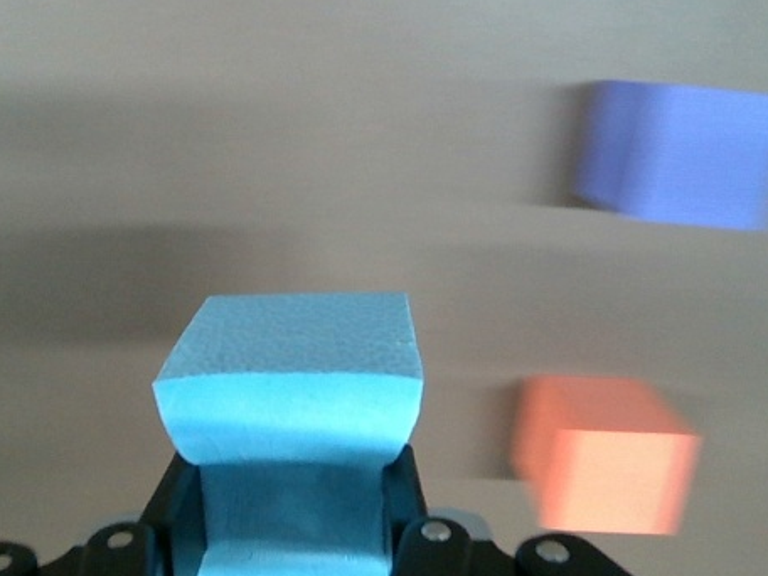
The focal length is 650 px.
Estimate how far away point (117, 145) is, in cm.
32.7
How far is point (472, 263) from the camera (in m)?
0.35
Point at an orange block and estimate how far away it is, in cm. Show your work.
Pixel: (605, 455)
Opposite edges: (602, 530), (607, 377)
Size in the image = √((607 − 602)² + (530 − 377)²) = 153 px
True size ≈ 8.3 cm
Depth = focal length × true size / size in the image = 650 × 8.3 / 153 = 35.3 cm
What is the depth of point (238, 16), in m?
0.31
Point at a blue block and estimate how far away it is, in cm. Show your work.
Pixel: (676, 154)
Opposite edges: (682, 222), (696, 88)
Size in the image = √((696 − 682)² + (222 − 88)²) = 135 px
True size ≈ 5.8 cm
Depth = focal length × true size / size in the image = 650 × 5.8 / 135 = 27.9 cm
